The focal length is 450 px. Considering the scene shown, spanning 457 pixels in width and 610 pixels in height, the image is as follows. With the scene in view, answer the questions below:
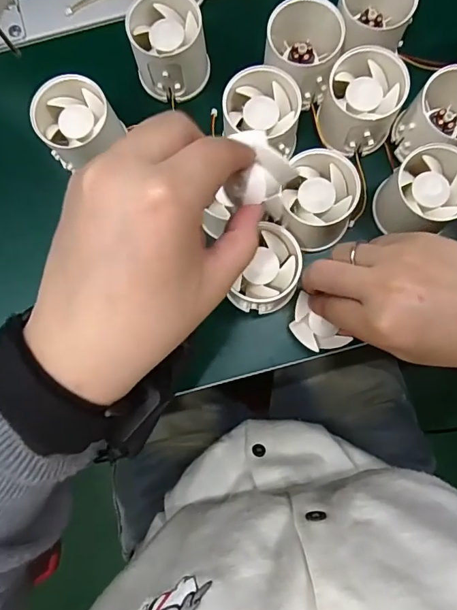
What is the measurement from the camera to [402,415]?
0.500 meters

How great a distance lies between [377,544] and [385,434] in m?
0.263

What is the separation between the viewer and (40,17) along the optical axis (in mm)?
365

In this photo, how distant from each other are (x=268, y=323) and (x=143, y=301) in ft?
0.598

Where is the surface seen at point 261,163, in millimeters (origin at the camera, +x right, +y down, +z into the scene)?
(15, -65, 206)

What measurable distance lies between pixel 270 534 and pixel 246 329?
0.134m

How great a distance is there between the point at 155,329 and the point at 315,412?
38.5 centimetres

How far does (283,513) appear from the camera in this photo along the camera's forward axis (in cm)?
28.0

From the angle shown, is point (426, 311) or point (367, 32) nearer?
point (426, 311)

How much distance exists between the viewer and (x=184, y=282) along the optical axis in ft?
0.532

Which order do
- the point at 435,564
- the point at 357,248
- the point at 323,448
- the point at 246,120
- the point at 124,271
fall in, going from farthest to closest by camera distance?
the point at 323,448 → the point at 246,120 → the point at 357,248 → the point at 435,564 → the point at 124,271

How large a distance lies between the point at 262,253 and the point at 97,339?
157 millimetres

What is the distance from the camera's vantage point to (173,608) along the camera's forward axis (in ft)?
0.705

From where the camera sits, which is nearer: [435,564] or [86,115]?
[435,564]

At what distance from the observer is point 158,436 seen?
1.602ft

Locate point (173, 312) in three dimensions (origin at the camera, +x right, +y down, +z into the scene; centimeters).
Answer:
(-2.0, 0.3, 16.5)

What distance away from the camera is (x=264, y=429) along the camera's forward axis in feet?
1.461

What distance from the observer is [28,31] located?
364 mm

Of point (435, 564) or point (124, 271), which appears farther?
point (435, 564)

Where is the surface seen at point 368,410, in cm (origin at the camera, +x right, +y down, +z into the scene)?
(15.2, 11.4, 48.7)

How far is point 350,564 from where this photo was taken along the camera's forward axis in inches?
8.77

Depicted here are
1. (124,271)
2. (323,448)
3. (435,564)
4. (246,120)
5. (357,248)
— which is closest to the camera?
(124,271)
